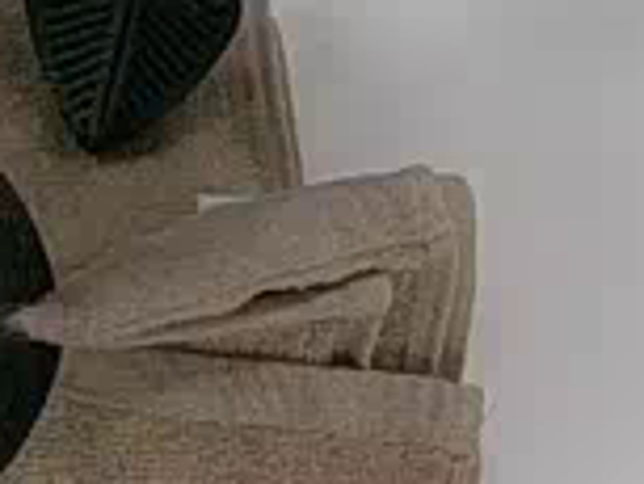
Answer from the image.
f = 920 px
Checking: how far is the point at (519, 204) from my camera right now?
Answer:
~0.313 m
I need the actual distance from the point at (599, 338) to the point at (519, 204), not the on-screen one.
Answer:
~0.055 m
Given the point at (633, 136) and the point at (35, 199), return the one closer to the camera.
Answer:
The point at (35, 199)
